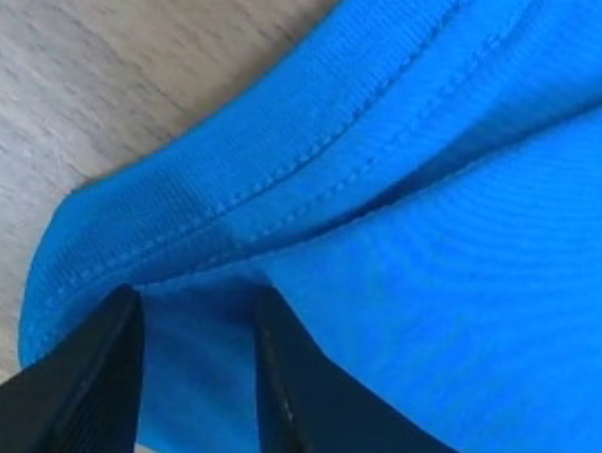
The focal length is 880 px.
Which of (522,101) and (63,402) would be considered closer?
(63,402)

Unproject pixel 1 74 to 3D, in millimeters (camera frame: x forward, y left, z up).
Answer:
(137, 49, 25)

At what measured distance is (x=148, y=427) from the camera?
0.509 feet

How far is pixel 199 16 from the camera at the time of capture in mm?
136

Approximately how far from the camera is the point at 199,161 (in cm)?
14.0

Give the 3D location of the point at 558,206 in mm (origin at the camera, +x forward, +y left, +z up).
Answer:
(148, -42, 3)

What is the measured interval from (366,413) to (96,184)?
2.77 inches

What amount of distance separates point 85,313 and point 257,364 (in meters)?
0.03

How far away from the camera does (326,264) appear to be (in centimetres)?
14.6

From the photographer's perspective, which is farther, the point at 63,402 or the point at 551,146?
the point at 551,146

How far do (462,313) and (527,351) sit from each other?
15 millimetres

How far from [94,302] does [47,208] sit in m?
0.02

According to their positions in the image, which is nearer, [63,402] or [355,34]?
[63,402]

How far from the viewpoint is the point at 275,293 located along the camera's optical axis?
5.58 inches

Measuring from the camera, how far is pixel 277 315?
130mm

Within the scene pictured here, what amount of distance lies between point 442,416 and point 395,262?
0.03 m

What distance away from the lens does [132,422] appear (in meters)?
0.14

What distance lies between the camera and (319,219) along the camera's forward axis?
0.14m

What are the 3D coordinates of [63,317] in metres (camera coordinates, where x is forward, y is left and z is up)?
(0.147, 0.041, -0.016)

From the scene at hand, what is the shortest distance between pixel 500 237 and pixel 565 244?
0.01 meters

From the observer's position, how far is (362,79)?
13.8 cm
